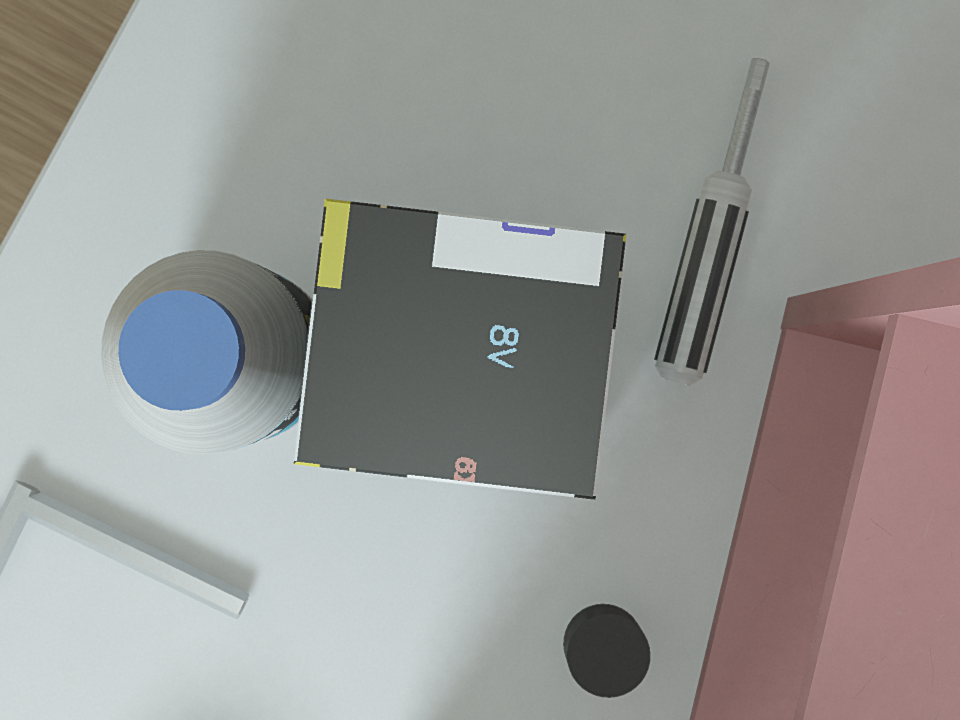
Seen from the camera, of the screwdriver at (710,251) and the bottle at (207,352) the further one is the screwdriver.
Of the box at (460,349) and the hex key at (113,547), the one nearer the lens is the box.
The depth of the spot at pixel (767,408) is 59 centimeters.
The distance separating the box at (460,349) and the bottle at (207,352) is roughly 6 centimeters.
